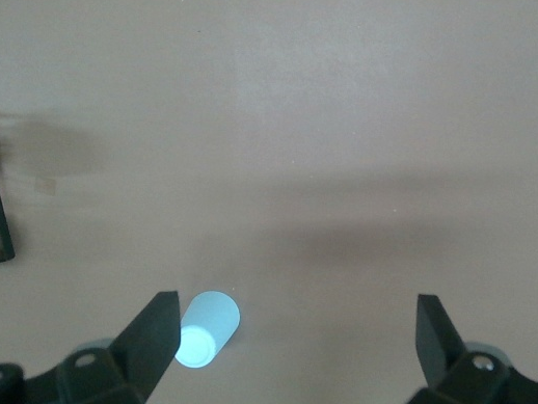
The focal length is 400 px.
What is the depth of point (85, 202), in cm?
56.6
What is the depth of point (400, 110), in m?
0.539
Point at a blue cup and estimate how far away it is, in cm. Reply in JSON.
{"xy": [207, 326], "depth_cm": 50.3}
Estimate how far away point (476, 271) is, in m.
0.562
